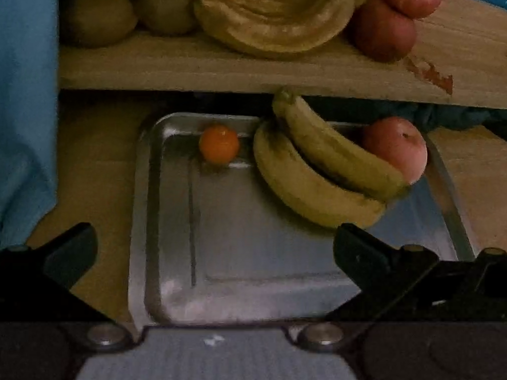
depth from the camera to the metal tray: 260 mm.
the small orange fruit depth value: 295 mm.
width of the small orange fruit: 32 mm.
